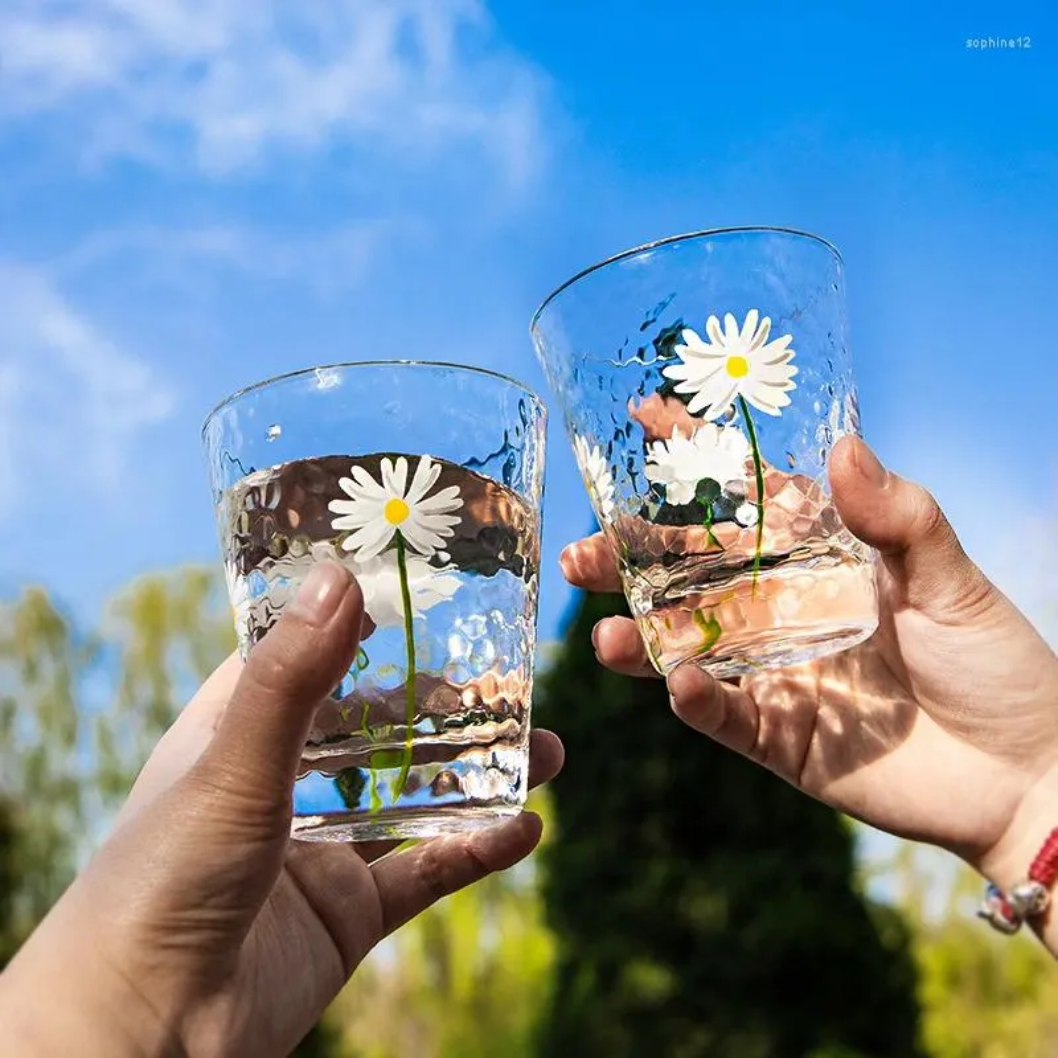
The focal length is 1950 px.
1. For this image, is the glass cup at 413,569 less than 30 cm away from the camera? Write 1 for yes and 0 for no.
0
2. Estimate the distance from the camera to the surface at 263,693. (Unit: centimetres)
About 40.2 cm.
3. Measure the straight-line distance from the surface at 929,581 to the glass cup at 413,569. (Unit: centimetres)
About 14.6 cm.
4. Determine whether the surface at 929,581 is positioned at a distance of less than 110 cm from the camera. Write 1 for yes and 0 for no.
1
5. Measure the straight-line distance from the surface at 655,479 to the surface at 263,693. (Unit: centimetres)
About 12.3 cm.
